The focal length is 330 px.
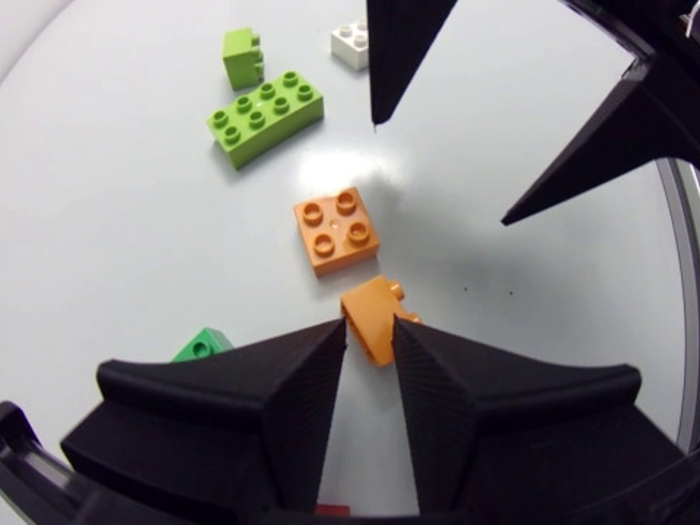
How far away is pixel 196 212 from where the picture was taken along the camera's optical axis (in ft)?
0.55

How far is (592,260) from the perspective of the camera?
0.16 metres

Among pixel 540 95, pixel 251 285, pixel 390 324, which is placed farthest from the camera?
pixel 540 95

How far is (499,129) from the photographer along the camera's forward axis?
0.621 ft

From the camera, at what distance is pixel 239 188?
0.568 feet

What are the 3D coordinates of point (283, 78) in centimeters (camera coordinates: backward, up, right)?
(-16.9, 10.6, -4.0)

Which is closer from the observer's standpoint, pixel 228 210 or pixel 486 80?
pixel 228 210

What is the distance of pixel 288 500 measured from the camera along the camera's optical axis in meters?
0.06

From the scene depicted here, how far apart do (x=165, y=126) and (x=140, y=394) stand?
204 millimetres

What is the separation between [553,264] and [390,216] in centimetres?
9.9

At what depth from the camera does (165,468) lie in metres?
0.04

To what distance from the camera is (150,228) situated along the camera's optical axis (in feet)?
0.54

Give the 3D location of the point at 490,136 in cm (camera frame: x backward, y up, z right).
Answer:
(-18.7, 8.0, 9.0)

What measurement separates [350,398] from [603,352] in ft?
0.49

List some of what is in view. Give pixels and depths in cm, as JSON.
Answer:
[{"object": "white brick", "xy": [350, 43], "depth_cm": 18.6}, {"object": "small orange brick", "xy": [375, 315], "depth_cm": 13.2}, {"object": "flat orange two-by-two brick", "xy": [336, 231], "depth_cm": 14.7}]

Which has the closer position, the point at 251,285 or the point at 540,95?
the point at 251,285

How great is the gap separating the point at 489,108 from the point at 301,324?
183 mm

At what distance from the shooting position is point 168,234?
16.5 cm
